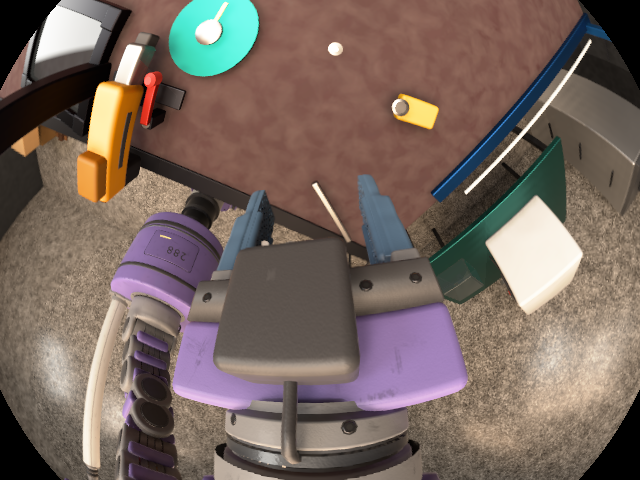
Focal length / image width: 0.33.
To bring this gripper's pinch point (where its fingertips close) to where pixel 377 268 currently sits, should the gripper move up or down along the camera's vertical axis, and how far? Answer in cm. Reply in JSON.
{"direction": "down", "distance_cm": 4.2}

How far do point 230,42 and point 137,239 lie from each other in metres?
0.56

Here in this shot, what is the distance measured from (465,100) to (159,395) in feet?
2.95

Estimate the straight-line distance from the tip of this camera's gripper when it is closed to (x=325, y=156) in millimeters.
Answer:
317

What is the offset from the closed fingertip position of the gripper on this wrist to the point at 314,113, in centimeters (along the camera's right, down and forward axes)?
(-0.6, -21.5, 20.9)

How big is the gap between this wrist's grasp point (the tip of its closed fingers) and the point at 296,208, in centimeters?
38.6

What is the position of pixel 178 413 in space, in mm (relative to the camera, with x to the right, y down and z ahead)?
(-1110, 1361, 1002)

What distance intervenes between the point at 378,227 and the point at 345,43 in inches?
14.89

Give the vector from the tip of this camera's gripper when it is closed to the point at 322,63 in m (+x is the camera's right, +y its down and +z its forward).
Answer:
(0.009, -0.286, 0.136)

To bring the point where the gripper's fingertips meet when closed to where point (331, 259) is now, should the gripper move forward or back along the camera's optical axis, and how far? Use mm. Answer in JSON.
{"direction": "back", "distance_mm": 104}

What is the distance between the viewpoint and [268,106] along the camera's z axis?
13.63 inches

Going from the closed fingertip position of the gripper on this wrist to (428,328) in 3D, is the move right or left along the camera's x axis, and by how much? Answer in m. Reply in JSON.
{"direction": "right", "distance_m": 0.037}

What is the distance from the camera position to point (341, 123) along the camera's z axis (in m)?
0.38

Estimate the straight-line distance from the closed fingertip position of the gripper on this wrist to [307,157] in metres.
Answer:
0.32

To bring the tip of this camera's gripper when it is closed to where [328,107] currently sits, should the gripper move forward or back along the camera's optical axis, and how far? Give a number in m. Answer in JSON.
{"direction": "forward", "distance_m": 0.201}

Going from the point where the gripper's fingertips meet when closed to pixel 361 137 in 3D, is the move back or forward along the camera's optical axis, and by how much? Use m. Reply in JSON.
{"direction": "forward", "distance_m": 0.249}

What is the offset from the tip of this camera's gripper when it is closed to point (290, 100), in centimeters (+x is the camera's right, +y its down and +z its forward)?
(-5.1, -23.3, 18.6)

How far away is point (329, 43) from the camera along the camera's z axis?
26.2cm

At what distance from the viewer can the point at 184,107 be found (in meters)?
0.32

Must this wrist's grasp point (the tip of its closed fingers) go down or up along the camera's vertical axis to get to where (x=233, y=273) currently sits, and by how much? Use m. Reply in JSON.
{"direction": "down", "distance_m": 0.040}
